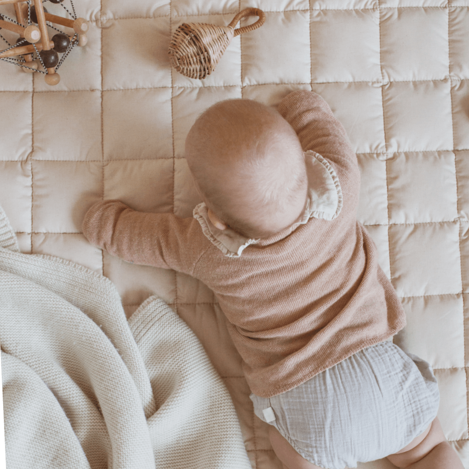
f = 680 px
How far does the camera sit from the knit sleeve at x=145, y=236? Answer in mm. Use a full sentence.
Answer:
The knit sleeve at x=145, y=236 lies at roughly 807 mm from the camera.
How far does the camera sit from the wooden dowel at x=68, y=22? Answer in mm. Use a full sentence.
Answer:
The wooden dowel at x=68, y=22 lies at roughly 823 mm from the camera.
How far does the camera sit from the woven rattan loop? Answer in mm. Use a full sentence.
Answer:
The woven rattan loop lies at roughly 841 mm from the camera.
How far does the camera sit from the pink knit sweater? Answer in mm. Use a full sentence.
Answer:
The pink knit sweater lies at roughly 758 mm from the camera.
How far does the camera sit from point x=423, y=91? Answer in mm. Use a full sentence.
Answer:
Point x=423, y=91 lies at roughly 860 mm from the camera.
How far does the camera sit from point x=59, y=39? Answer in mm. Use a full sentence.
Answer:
Point x=59, y=39 lies at roughly 816 mm from the camera.
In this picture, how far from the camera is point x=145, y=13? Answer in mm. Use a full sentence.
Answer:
As far as I can tell, point x=145, y=13 is 858 mm from the camera.
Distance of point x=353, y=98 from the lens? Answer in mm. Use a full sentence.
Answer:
Point x=353, y=98 lies at roughly 855 mm from the camera.
